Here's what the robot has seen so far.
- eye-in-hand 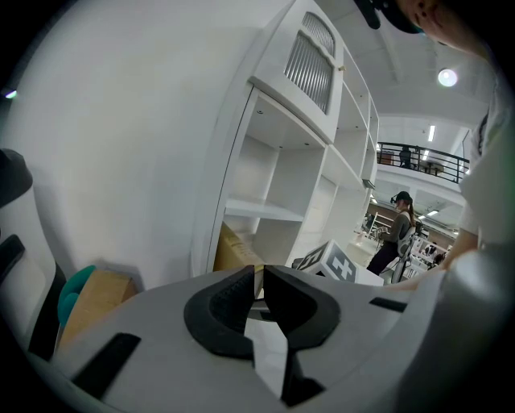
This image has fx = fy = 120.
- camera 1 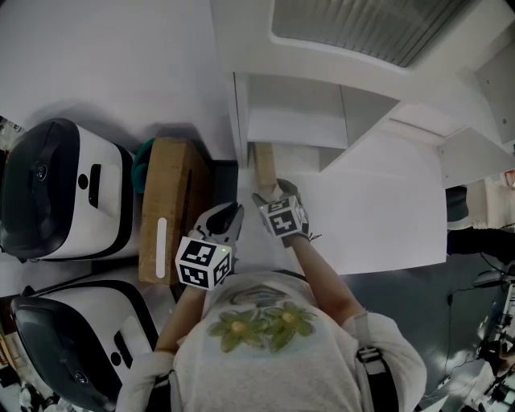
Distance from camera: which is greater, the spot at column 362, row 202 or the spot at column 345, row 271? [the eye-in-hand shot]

The spot at column 362, row 202.

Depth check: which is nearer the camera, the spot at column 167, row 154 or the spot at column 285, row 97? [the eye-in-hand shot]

The spot at column 285, row 97.

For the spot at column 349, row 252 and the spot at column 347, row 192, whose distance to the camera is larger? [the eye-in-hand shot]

The spot at column 349, row 252.

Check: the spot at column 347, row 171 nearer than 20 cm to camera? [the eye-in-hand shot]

No.

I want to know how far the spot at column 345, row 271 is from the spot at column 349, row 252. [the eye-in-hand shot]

Around 156.0 cm.

